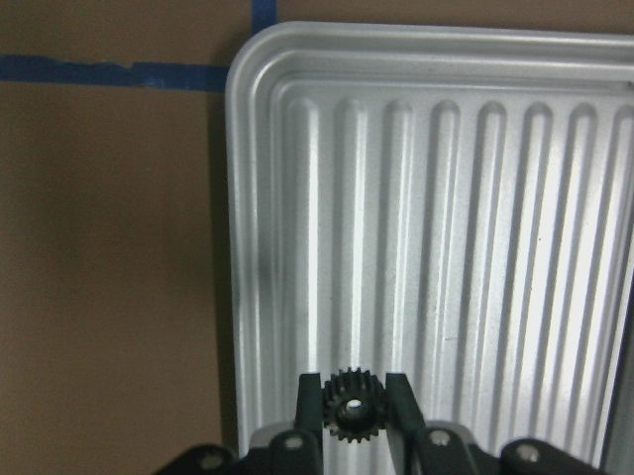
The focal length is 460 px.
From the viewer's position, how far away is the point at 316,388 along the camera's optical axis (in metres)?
0.14

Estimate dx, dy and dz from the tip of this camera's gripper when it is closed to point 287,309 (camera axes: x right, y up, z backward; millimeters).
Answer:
(-26, 25, -47)

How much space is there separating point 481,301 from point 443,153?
71 mm

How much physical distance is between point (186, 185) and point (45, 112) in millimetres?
62

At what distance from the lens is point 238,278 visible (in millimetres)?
202

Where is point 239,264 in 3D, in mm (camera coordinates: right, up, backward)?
(-35, -12, -201)

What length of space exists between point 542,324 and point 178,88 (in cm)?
19.4

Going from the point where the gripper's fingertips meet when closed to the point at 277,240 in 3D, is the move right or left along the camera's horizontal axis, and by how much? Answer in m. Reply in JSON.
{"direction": "left", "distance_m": 0.030}

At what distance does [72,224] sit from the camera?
19.4cm

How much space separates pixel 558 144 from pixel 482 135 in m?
0.03

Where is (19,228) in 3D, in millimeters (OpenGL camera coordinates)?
(-126, 4, -193)

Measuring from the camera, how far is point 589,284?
0.707 feet

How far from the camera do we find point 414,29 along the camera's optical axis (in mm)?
180

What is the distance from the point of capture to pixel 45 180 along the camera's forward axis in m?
0.19

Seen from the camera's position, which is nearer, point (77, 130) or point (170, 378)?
point (77, 130)

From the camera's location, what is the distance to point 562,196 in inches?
8.06

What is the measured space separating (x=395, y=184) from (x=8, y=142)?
16.0 centimetres

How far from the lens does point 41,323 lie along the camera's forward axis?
20.3 centimetres

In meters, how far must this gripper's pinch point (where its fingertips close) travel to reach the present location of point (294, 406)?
0.07

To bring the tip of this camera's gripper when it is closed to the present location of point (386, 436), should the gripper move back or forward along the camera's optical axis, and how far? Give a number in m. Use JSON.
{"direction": "back", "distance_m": 0.045}

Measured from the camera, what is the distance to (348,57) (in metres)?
0.18

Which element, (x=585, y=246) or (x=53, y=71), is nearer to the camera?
(x=53, y=71)

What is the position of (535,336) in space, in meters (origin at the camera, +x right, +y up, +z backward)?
(0.103, -0.047, -0.219)

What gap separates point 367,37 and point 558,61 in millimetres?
81

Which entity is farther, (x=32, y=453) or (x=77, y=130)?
(x=32, y=453)
